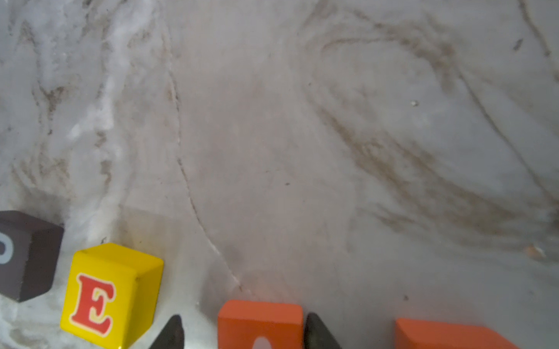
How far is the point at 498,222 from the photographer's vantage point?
9.6 cm

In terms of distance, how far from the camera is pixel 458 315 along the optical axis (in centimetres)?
9.5

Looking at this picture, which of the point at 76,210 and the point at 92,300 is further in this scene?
the point at 76,210

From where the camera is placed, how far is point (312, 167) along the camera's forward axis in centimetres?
10.2

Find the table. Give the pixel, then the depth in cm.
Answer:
(321,112), 10.3 cm

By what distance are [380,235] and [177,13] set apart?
0.118 metres

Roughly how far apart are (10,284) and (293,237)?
4.68 inches

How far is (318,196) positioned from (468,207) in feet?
0.162

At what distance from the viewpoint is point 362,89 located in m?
0.102

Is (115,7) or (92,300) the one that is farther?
(115,7)

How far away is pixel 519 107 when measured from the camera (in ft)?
0.322

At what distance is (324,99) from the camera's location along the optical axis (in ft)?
0.337

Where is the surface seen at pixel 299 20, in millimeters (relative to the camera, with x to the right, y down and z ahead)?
(7, -57, 105)

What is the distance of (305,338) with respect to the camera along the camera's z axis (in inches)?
3.64

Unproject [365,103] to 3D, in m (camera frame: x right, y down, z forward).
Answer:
(0.031, -0.024, 0.102)

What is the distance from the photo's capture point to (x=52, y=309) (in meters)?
0.106

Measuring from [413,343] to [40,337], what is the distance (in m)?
0.155
